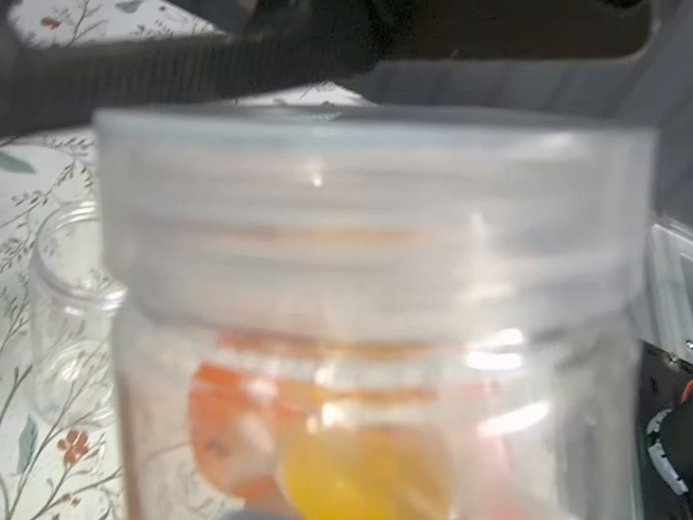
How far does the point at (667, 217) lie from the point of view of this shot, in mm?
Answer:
676
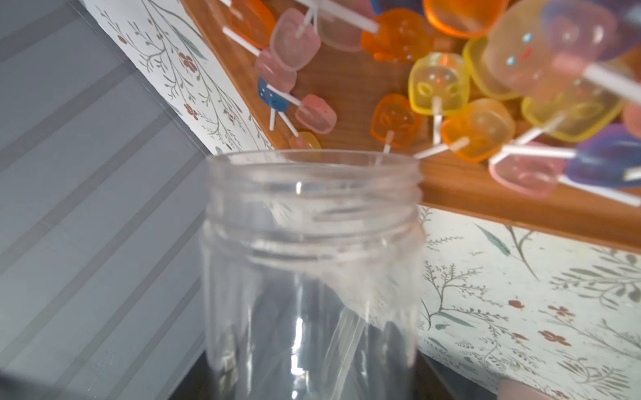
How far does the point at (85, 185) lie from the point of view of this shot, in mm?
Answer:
253
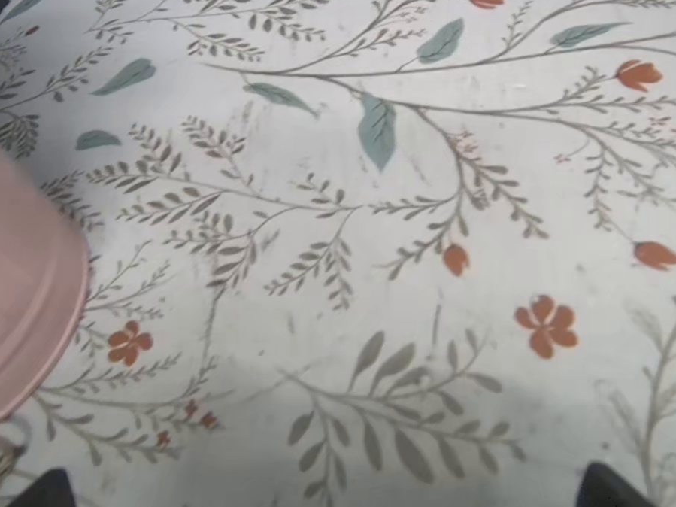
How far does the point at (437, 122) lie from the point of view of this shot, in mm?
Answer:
191
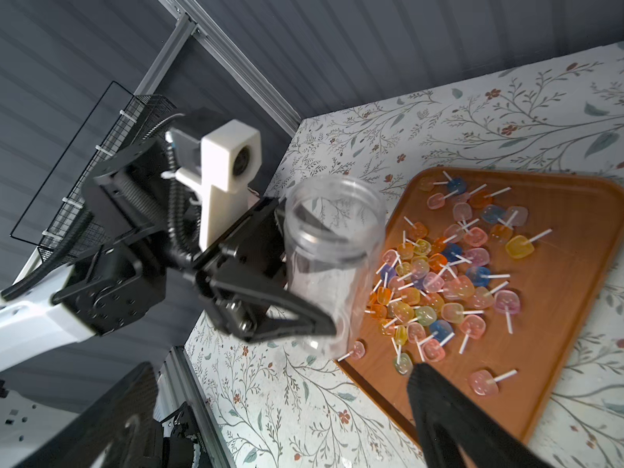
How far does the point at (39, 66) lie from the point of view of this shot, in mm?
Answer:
448
